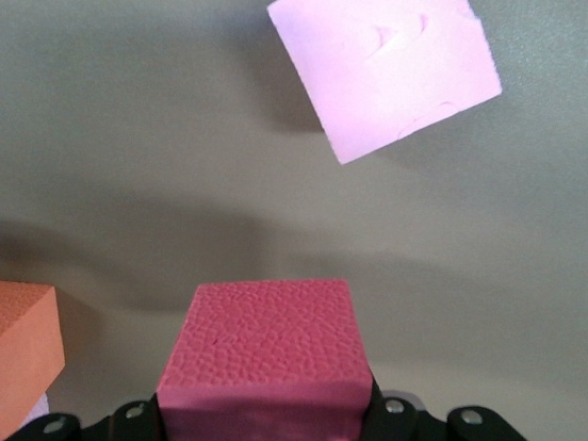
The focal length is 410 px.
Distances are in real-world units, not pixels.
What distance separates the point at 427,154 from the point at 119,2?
0.162 meters

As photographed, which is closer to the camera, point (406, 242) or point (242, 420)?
point (242, 420)

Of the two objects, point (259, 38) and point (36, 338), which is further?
point (36, 338)

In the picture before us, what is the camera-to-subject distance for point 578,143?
20.3cm

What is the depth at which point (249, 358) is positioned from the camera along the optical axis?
0.121 m

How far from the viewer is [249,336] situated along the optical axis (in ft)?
0.430

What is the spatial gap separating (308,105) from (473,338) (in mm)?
173

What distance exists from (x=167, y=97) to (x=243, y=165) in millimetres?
49

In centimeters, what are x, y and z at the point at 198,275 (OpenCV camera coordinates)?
(-5.5, 3.2, 24.0)

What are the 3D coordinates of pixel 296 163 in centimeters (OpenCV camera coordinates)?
(0.1, -2.9, 21.2)

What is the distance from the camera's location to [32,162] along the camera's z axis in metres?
0.214

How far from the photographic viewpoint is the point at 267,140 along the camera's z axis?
0.208 metres

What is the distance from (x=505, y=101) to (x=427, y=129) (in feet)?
0.127

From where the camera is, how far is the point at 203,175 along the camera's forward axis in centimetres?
21.6

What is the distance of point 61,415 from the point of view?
0.363ft

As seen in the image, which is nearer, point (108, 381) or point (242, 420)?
point (242, 420)

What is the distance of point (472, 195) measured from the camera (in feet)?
0.707

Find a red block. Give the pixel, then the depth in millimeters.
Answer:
(267, 368), 116 millimeters
